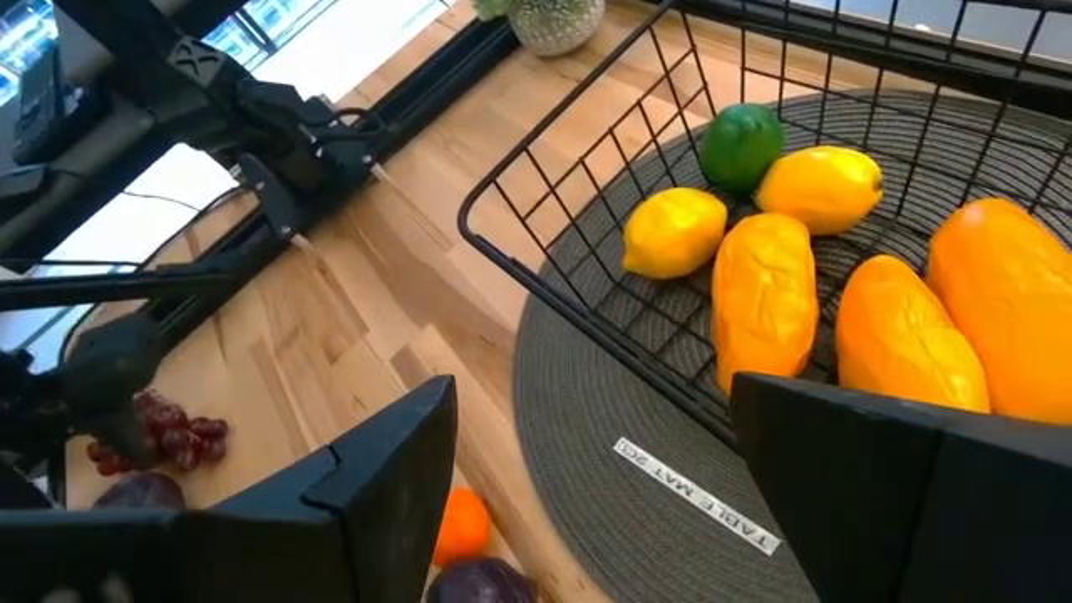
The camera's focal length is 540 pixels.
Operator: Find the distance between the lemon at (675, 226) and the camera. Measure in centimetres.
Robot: 32.9 cm
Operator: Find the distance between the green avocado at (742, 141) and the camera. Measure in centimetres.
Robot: 33.1 cm
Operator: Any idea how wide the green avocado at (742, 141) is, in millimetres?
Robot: 44 mm
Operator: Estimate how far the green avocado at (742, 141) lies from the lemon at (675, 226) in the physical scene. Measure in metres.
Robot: 0.067 m
